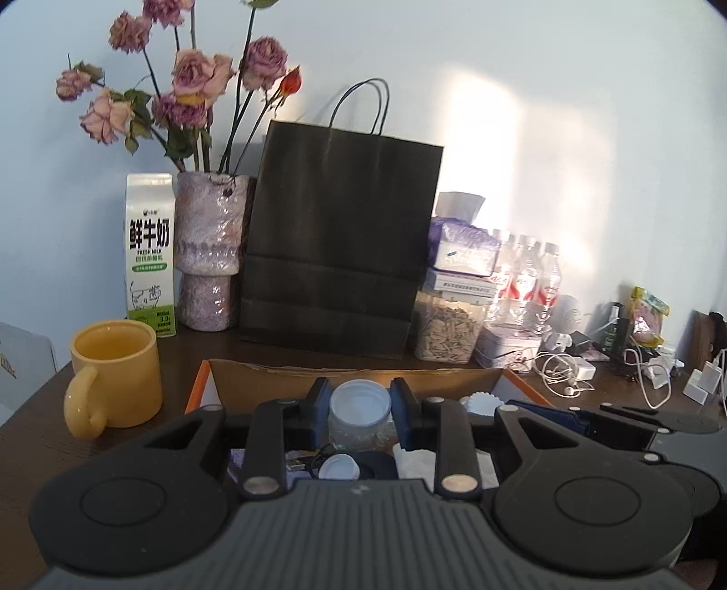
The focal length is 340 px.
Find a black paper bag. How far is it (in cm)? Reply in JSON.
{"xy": [341, 236], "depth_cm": 47.2}
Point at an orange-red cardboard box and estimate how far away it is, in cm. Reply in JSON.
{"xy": [200, 386], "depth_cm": 24.1}
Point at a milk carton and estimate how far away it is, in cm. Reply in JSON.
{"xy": [150, 254], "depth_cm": 39.4}
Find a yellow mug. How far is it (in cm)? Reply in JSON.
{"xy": [116, 372], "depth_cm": 23.5}
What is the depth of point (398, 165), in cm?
44.7
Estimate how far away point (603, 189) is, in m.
0.59
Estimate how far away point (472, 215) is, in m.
0.46
